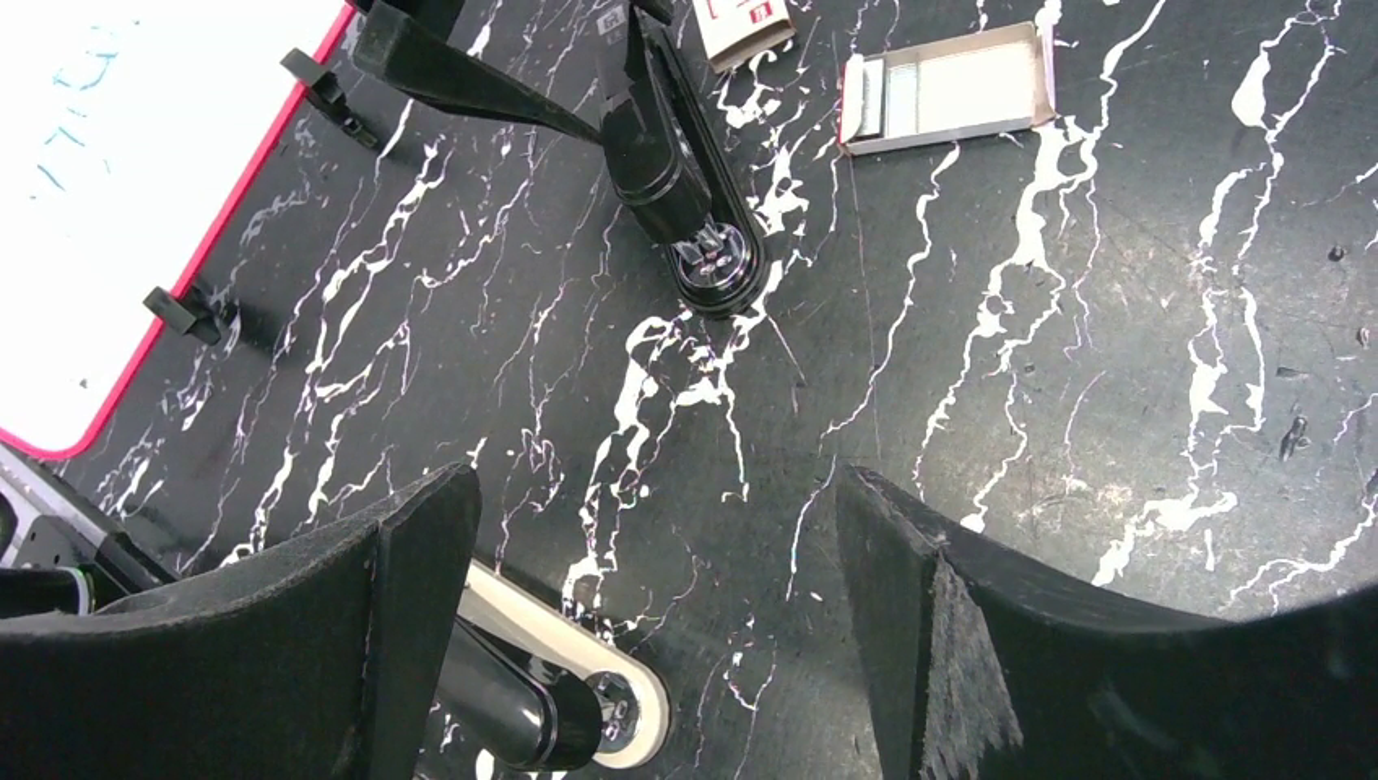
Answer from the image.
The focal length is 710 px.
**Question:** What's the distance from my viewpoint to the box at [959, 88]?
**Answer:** 0.264 metres

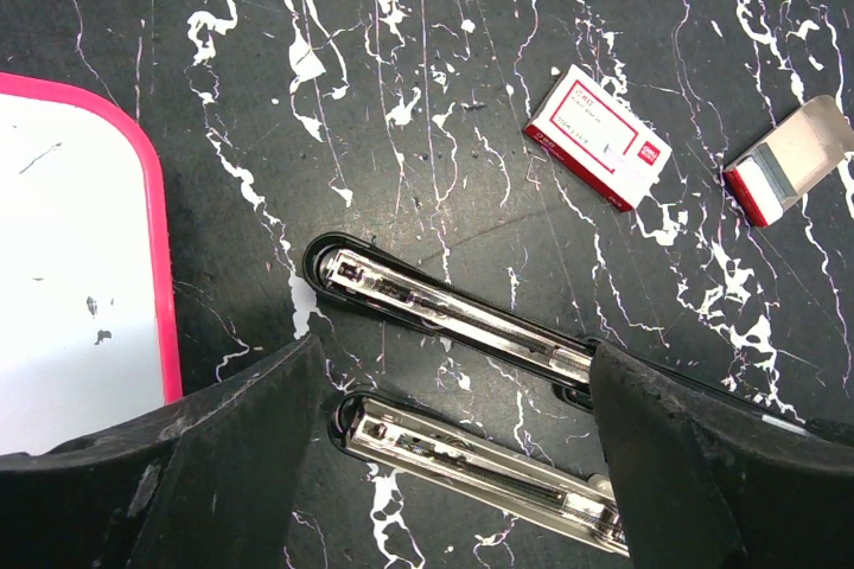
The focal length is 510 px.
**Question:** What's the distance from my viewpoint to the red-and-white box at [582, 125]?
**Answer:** 0.251 metres

